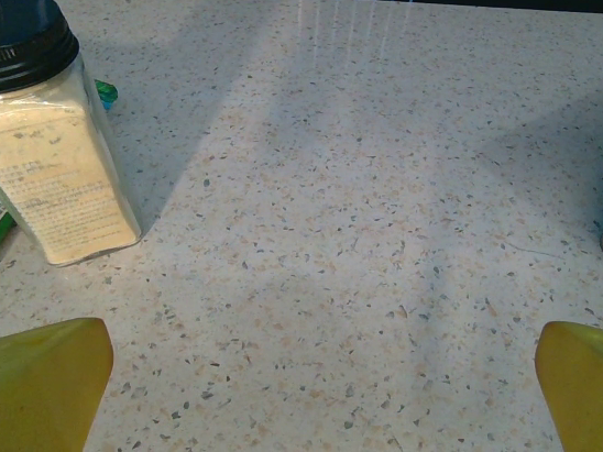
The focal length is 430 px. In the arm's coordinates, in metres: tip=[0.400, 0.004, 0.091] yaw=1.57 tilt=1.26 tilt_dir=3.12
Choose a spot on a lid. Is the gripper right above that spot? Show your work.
Lid: pixel (21, 42)
Going straight down, the gripper lands at: (303, 446)
Gap right in the picture ≈ -0.093 m
Gap up in the picture ≈ 0.077 m
Picture right, in the arm's axes = (cos(yaw), sin(yaw)) = (cos(1.57), sin(1.57)) = (0.001, 1.000)
Picture up, in the arm's axes = (-sin(yaw), cos(yaw)) = (-1.000, 0.001)
Move = gap right × picture right + gap up × picture up = -0.093 × (0.001, 1.000) + 0.077 × (-1.000, 0.001) = (-0.077, -0.093) m
Goal = tip + move = (0.400, 0.004) + (-0.077, -0.093) = (0.323, -0.089) m
Distance to move = √((-0.077)² + (-0.093)²) = 0.121 m
Lined up (within 0.02 m)? 0.121 ≥ 0.02, so no
